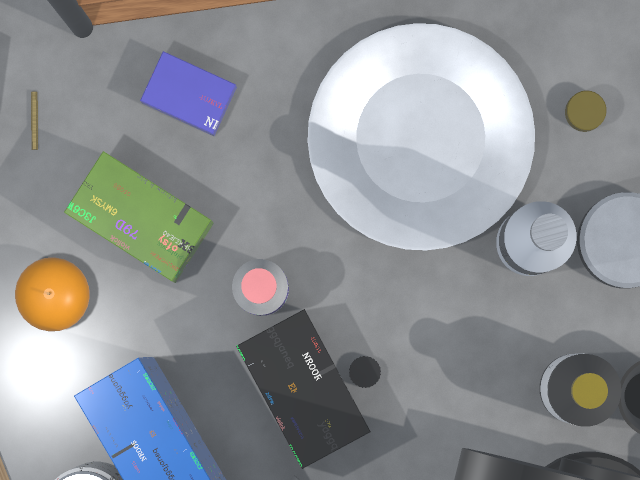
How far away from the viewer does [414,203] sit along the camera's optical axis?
2.556 metres

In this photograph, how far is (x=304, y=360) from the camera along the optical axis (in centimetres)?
247.9

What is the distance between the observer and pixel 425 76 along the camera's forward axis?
100.82 inches

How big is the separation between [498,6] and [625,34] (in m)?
0.117

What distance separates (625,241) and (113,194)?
0.454 metres

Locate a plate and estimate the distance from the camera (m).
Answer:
(421, 136), 2.559 m

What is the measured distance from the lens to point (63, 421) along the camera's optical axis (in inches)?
100.53

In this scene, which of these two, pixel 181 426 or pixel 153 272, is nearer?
pixel 181 426

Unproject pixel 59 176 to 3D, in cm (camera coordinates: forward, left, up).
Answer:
(256.2, 23.4, 5.7)

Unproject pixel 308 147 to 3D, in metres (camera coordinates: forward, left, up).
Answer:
(2.543, 0.010, 0.082)

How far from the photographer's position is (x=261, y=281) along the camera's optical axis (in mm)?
2435

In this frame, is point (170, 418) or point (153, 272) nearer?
point (170, 418)

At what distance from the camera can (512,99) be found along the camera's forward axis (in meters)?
2.548

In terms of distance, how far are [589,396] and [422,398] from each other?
205 millimetres

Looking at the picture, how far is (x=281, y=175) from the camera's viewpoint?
256.2 centimetres

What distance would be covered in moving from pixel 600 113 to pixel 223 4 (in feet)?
1.152

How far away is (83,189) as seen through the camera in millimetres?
2494
